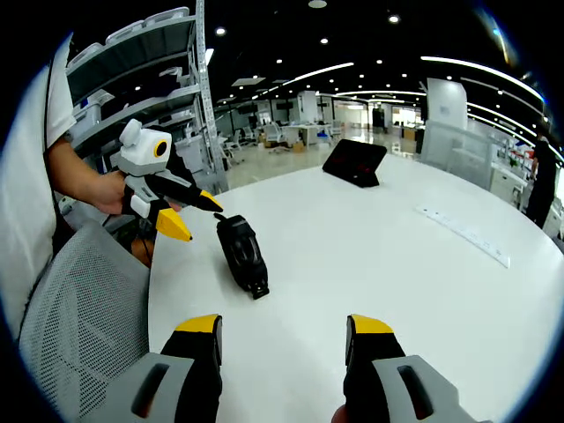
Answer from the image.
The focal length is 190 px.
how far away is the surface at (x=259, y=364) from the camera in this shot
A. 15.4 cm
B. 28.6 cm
A. 15.4 cm
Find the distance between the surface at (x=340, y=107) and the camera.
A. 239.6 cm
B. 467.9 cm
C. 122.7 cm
B. 467.9 cm
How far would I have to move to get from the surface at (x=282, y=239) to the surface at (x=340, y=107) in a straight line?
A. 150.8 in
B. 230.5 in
B. 230.5 in
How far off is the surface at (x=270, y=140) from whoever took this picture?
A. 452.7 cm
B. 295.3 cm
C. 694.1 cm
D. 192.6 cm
A. 452.7 cm
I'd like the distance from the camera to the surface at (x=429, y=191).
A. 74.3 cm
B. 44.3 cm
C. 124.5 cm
B. 44.3 cm
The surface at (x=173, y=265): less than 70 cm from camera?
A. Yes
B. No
A. Yes
